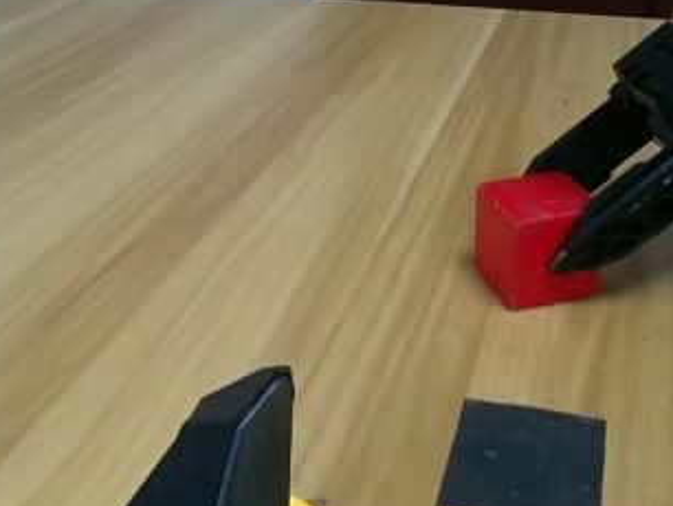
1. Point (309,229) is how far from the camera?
Looks like 417 mm.
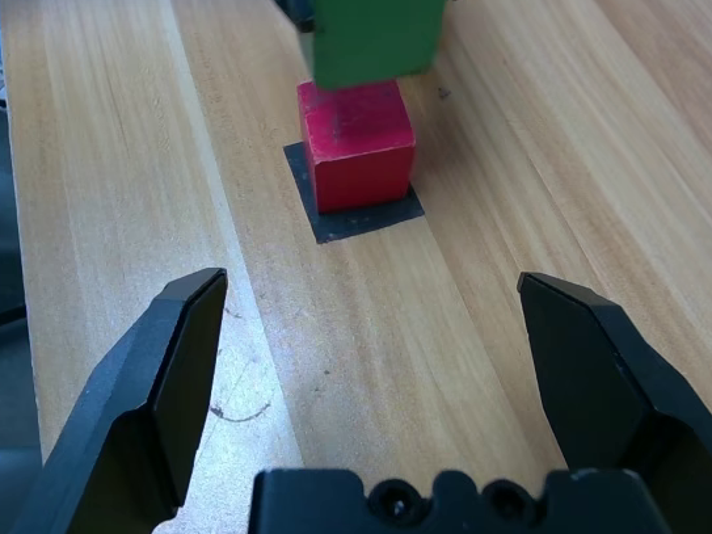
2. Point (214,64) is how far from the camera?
Looks like 262 mm.
